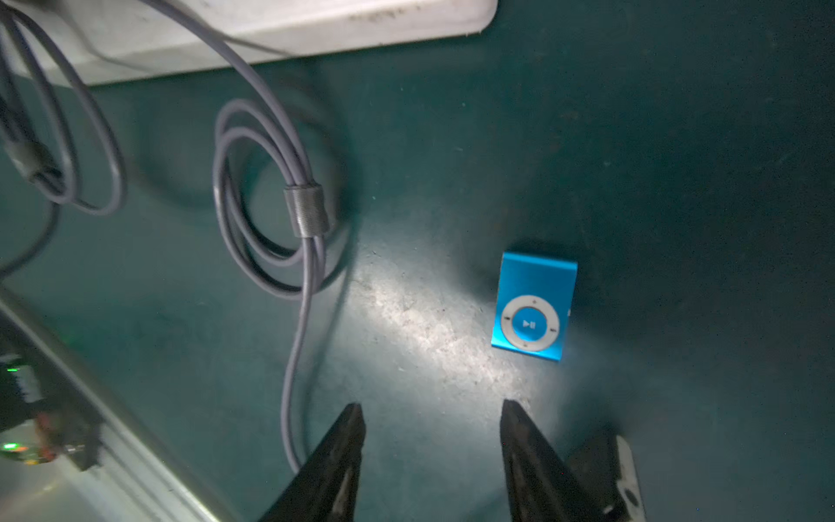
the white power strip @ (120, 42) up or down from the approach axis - up
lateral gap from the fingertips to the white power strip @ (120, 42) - 16.2 cm left
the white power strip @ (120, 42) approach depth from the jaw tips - 11.8 cm
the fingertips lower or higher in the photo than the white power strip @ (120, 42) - lower
